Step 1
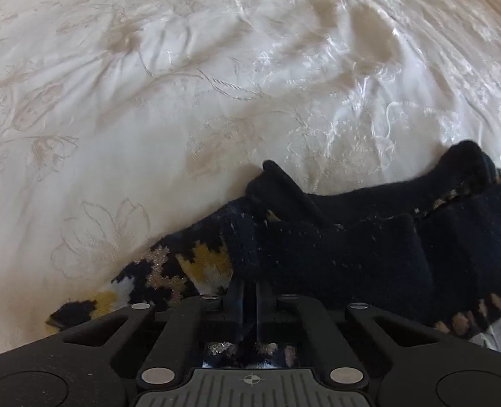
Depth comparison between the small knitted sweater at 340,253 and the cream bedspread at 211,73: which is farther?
The cream bedspread
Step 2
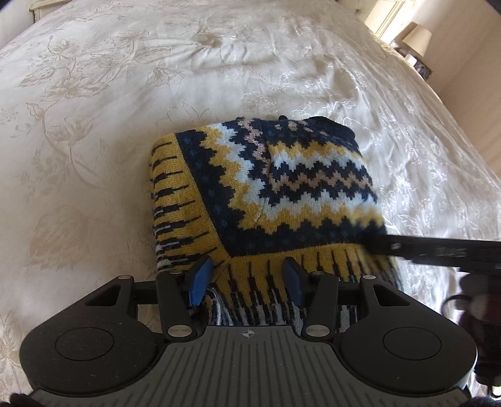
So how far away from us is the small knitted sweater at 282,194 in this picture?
17.4 cm
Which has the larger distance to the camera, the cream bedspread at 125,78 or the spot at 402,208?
The spot at 402,208
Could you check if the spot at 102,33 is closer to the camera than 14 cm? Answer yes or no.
No
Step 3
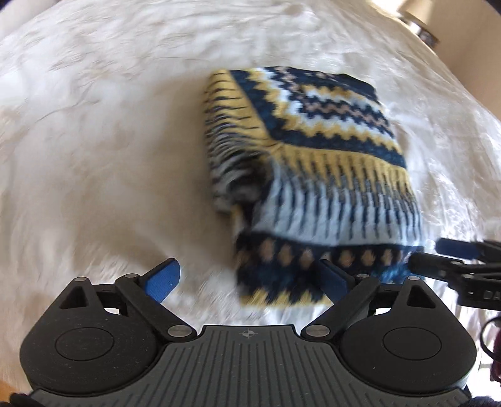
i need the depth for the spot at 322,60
32.3 cm
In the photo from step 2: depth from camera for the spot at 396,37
111.4 cm
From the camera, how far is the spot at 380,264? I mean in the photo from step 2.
17.2 cm
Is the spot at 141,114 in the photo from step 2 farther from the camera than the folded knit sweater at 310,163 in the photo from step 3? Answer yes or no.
Yes
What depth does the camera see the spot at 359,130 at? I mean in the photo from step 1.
21.3 cm
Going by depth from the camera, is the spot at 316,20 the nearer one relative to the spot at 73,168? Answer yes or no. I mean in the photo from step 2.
No
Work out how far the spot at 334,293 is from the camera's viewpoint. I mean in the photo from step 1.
13.6 cm
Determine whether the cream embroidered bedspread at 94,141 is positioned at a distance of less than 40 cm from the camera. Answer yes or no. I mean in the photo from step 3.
Yes
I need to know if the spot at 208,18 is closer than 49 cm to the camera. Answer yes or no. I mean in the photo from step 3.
Yes
